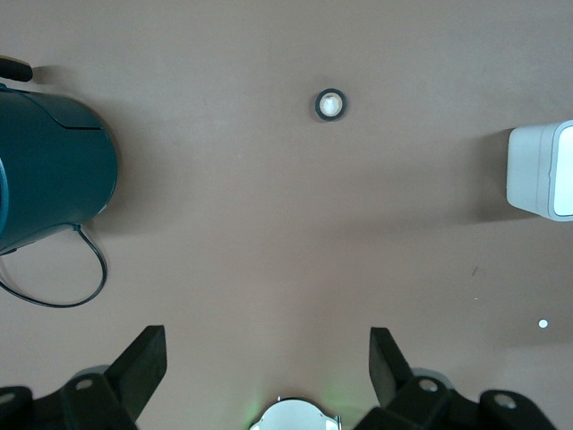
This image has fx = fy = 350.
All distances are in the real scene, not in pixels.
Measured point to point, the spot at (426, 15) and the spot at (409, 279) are 47 cm apart.
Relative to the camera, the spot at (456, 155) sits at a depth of 62 cm.
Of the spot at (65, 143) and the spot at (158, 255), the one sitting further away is the spot at (158, 255).
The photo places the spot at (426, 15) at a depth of 57 cm.
